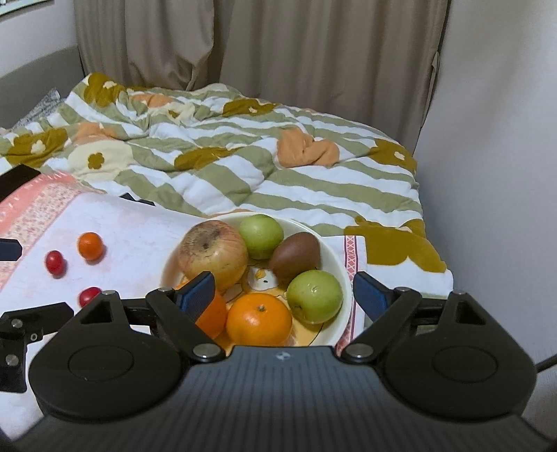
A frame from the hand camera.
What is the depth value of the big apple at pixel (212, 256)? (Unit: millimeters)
Roughly 234 mm
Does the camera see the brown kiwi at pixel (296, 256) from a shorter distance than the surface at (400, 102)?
Yes
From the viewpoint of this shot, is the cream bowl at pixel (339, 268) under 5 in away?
No
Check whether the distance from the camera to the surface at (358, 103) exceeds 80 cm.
Yes
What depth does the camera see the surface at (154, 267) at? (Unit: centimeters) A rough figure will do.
Roughly 29 cm
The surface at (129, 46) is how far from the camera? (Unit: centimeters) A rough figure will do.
Roughly 106 cm
